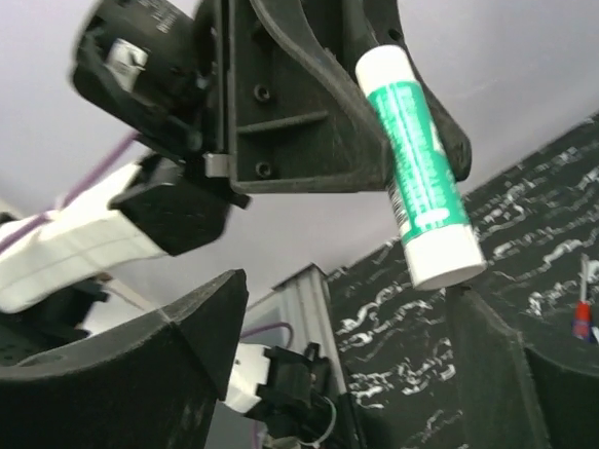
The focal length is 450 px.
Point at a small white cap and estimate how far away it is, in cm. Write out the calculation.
Location: (443, 253)
Edges: (407, 267), (480, 247)
Apparent size = √((480 − 407)² + (267 − 247)²) = 76 px
Actual size ≈ 2.0 cm
Depth = focal length × actual size ÷ apparent size = 450 × 2.0 ÷ 76 = 11.8 cm
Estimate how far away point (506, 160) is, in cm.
76.6
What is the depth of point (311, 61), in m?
0.143
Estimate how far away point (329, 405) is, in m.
0.572
